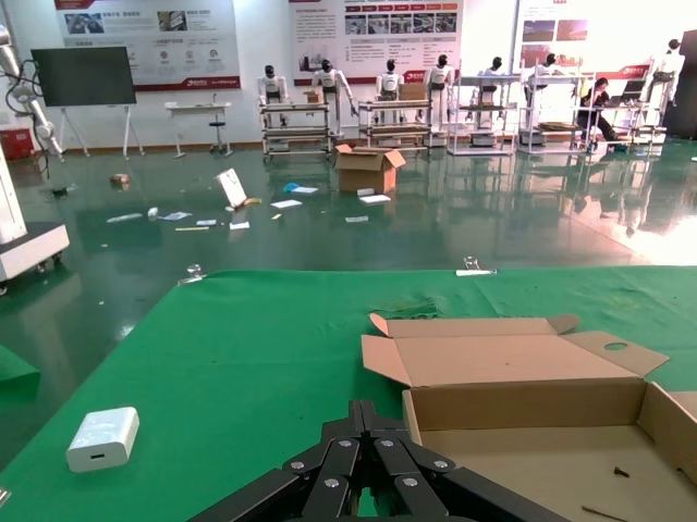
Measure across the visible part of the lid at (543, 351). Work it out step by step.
True size ≈ 35.4 cm
Endpoints: (363, 350), (651, 352)
Size in the image = √((651 - 363)² + (352 - 350)²) = 288 px
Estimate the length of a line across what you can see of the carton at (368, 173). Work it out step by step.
True size ≈ 37.5 cm
Endpoints: (367, 187), (371, 148)
Size in the image = √((371 - 367)² + (187 - 148)²) = 39 px
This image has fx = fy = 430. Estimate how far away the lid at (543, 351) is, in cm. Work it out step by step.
Depth = focal length · true size / size in the image = 430 · 35.4 / 288 = 52.9 cm
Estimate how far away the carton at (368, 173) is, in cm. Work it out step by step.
Depth = focal length · true size / size in the image = 430 · 37.5 / 39 = 413.5 cm
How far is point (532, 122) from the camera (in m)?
5.027
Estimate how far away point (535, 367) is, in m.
0.467
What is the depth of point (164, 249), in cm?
277.3
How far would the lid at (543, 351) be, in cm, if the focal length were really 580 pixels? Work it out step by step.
Depth = focal length · true size / size in the image = 580 · 35.4 / 288 = 71.3 cm
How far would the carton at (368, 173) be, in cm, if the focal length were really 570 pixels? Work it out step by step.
Depth = focal length · true size / size in the image = 570 · 37.5 / 39 = 548.1 cm
